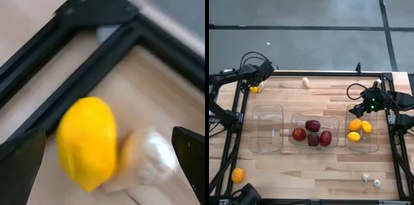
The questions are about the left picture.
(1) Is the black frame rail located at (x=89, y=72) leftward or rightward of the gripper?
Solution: left
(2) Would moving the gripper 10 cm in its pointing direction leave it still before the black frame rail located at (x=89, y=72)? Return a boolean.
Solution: False
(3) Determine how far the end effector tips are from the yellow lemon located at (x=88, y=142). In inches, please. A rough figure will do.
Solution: 1
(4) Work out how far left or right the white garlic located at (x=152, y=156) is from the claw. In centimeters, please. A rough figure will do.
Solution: 3 to the right
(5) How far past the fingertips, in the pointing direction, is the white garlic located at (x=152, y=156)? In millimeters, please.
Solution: 15
